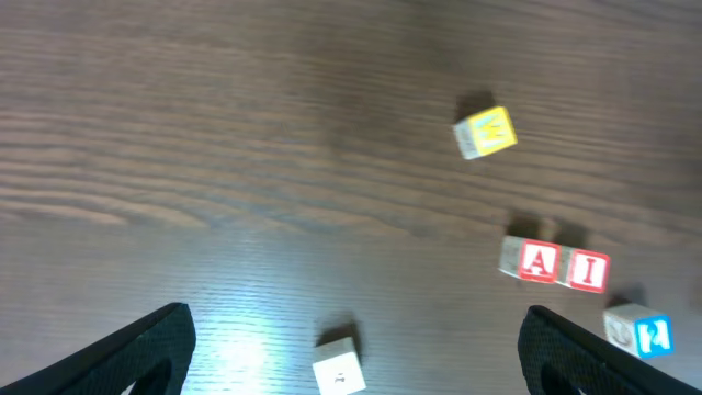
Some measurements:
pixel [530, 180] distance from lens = 298 mm
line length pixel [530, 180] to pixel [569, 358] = 251 mm
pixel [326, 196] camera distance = 283 mm
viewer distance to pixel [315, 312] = 282 mm
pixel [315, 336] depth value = 282 mm
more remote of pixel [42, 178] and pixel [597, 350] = Pixel [42, 178]
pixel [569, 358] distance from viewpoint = 74 mm
